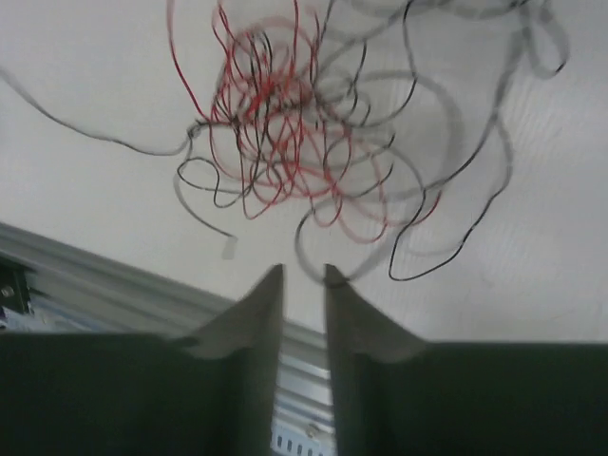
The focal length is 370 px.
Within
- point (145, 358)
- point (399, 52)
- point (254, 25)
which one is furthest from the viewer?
point (254, 25)

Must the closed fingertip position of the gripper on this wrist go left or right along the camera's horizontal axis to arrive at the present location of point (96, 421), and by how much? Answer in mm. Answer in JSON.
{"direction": "left", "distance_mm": 16}

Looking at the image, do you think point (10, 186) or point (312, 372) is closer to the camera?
point (312, 372)

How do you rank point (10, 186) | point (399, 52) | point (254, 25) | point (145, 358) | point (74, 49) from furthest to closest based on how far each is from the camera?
point (10, 186)
point (74, 49)
point (254, 25)
point (399, 52)
point (145, 358)

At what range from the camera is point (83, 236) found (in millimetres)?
379

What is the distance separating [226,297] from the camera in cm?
34.5

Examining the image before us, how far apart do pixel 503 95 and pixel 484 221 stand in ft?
0.26

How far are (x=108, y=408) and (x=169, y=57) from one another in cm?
30.2

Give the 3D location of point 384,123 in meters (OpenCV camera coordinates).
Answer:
(0.050, -0.071, 0.246)

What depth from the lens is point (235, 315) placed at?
93 millimetres

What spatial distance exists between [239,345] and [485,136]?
213 mm

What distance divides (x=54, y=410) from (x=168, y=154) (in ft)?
1.00

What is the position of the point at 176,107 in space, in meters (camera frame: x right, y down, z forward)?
(-0.104, -0.097, 0.292)

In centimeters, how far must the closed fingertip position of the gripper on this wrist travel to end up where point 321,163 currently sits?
13.8

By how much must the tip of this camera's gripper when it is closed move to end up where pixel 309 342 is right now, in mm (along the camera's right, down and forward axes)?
(2, 81, 182)

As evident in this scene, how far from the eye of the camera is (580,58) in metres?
0.20

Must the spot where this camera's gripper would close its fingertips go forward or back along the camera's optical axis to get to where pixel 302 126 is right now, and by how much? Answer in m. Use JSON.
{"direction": "forward", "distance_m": 0.115}

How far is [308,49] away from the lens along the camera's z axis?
245 millimetres

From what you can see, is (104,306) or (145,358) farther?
(104,306)

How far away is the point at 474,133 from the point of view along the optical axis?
229 millimetres

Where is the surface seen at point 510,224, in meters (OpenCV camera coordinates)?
(0.131, -0.004, 0.241)

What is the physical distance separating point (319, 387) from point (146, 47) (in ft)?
1.05

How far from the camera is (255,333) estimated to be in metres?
0.08

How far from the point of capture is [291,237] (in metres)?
0.30

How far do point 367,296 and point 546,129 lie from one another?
0.17 meters

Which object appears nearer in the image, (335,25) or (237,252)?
(335,25)

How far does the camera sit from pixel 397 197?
26.0 centimetres
